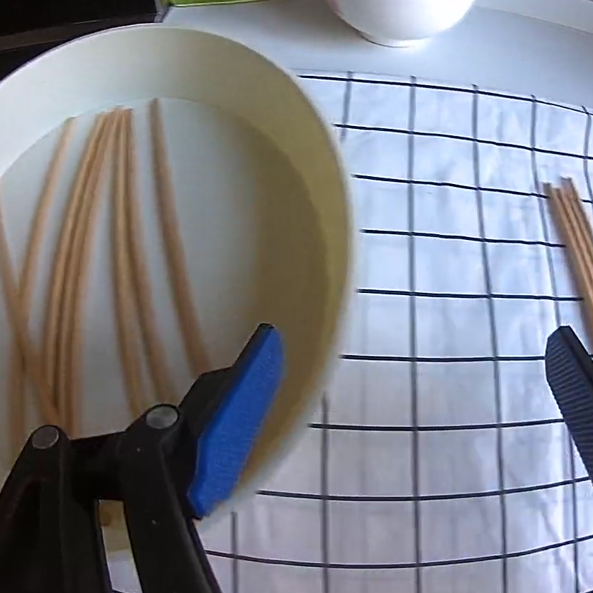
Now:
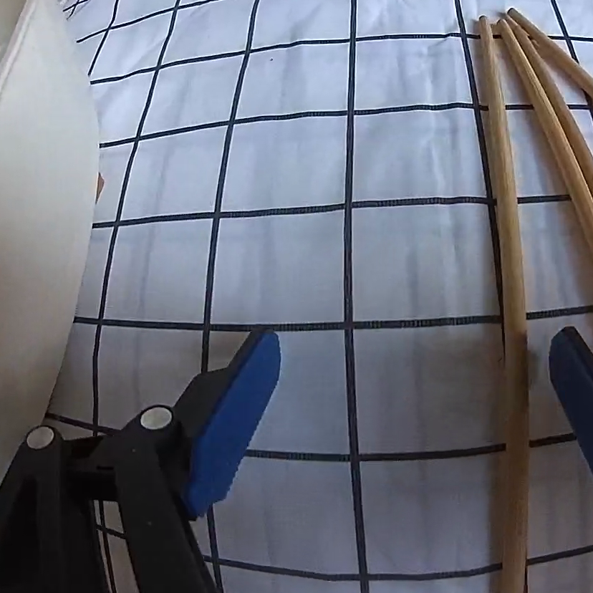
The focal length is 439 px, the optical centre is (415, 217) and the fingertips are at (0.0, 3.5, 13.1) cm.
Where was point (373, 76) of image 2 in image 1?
[493, 217]
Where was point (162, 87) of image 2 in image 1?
[349, 193]
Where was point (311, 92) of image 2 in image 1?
[459, 222]
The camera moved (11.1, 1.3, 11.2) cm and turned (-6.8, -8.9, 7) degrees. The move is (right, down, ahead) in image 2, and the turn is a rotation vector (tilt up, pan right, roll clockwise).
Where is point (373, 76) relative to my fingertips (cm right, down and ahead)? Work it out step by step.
Same point in image 1: (493, 217)
Lens distortion: small
Corrected for the turn = (493, 217) rotated by (6.8, 8.9, -7) degrees = (563, 149)
Shift in x = 563 - 373 = 190 px
Pixels from centre = 563 - 415 = 148 px
Depth = (focal length * move right - pixels from centre * move ahead) / shift = (439 * 11.1 - 148 * 11.2) / 190 = (4872.9 - 1657.6) / 190 = 3215.3 / 190 = 16.9 cm
Right of the camera ~ -1.7 cm
Down from the camera ~ -5.7 cm
Offset = (right, down, depth) - fingertips = (-1.7, -5.7, 16.9) - (0.0, 3.5, 13.1) = (-1.7, -9.2, 3.8) cm
If I closed now, would that point be between the fingertips? no
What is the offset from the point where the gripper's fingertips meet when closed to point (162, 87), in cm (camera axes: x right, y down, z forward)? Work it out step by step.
Same point in image 1: (349, 193)
Lens distortion: too large to triangulate
Depth ~ 16.8 cm
Right of the camera ~ -11.4 cm
Down from the camera ~ -5.9 cm
Offset = (right, down, depth) - fingertips = (-11.4, -5.9, 16.8) - (0.0, 3.5, 13.1) = (-11.4, -9.4, 3.7) cm
If I closed now, would that point be between the fingertips? no
